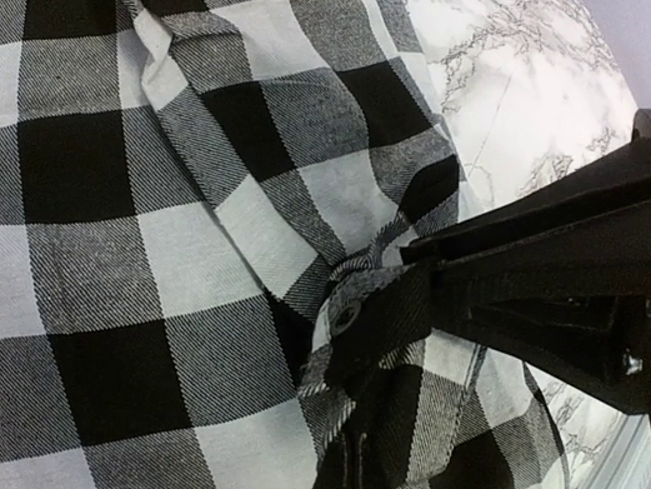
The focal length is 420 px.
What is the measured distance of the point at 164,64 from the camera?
0.456 feet

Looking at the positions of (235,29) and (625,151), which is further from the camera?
(235,29)

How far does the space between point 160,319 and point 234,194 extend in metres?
0.051

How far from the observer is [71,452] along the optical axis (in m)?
0.110

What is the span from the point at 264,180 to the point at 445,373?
92 mm

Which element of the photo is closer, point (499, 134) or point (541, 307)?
point (541, 307)

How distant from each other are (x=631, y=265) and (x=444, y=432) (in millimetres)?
69

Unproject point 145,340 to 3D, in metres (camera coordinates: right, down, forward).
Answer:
(-0.058, 0.031, 0.126)

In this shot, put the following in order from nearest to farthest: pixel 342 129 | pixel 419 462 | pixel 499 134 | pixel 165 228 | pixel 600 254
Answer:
1. pixel 600 254
2. pixel 419 462
3. pixel 165 228
4. pixel 342 129
5. pixel 499 134

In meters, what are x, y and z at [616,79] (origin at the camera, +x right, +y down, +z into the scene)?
(0.374, -0.214, 0.426)

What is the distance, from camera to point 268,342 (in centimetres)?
14.9

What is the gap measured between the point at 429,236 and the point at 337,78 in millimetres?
90

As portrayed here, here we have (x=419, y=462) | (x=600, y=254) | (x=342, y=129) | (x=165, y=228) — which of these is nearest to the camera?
(x=600, y=254)

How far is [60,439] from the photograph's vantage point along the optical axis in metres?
0.109

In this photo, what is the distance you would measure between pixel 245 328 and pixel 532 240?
0.099 metres

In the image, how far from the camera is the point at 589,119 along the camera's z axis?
1.109 ft

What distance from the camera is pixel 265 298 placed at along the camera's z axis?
151 mm

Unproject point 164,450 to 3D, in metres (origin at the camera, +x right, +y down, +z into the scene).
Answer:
(-0.055, 0.069, 0.123)

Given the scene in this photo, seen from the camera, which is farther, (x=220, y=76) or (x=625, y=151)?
(x=220, y=76)

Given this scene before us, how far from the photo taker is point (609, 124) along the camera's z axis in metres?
0.365

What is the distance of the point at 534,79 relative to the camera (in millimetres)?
296

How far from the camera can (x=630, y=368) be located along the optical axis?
3.47 inches
